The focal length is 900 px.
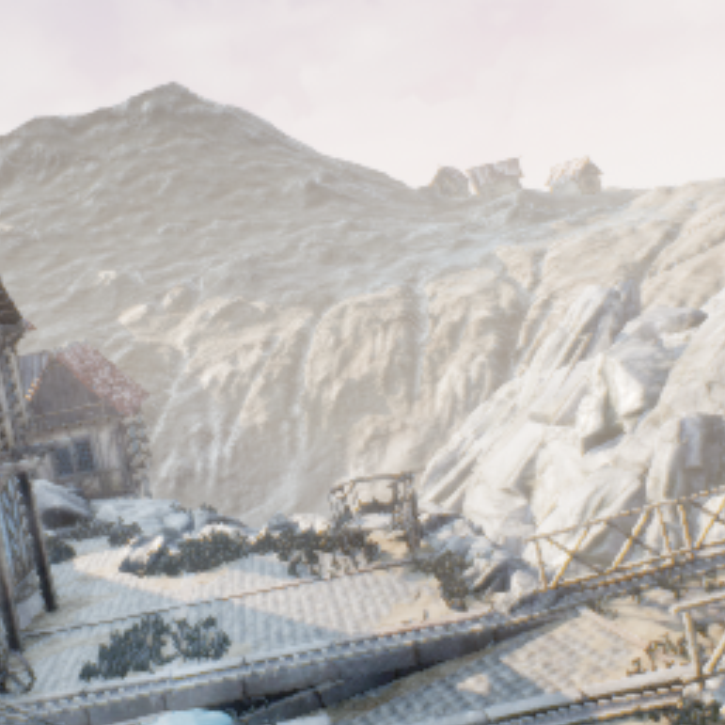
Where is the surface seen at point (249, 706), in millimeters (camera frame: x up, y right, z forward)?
(-6234, -2159, 16618)

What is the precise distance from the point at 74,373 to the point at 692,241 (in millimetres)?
50675

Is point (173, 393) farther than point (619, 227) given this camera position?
No

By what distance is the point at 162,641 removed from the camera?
18.4m

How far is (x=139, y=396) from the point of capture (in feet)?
128

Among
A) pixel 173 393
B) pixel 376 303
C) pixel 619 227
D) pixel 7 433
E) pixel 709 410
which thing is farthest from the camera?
pixel 619 227

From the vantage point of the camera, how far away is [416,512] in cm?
2239

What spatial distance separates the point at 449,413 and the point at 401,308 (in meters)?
16.0

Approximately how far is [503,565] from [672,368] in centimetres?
2803

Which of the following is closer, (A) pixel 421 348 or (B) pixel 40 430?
(B) pixel 40 430

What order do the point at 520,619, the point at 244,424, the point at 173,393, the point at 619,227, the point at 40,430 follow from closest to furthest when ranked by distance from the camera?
the point at 520,619, the point at 40,430, the point at 244,424, the point at 173,393, the point at 619,227

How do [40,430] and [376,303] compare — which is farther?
[376,303]

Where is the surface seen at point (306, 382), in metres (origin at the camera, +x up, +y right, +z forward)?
(-1.44, -4.71, 69.18)

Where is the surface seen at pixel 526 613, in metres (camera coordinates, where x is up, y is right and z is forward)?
(-4.52, 2.81, 17.25)

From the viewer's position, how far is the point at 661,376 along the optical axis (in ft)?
145

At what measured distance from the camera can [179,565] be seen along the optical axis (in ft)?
76.2

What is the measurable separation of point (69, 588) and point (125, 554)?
1.79 metres

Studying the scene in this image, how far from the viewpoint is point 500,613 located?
1731cm

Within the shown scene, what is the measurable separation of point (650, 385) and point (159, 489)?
3192 cm

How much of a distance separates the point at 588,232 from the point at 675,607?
240 feet

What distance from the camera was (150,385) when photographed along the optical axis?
72.3 m

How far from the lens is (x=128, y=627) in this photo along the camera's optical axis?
65.0 feet

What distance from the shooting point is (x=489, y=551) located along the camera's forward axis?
814 inches
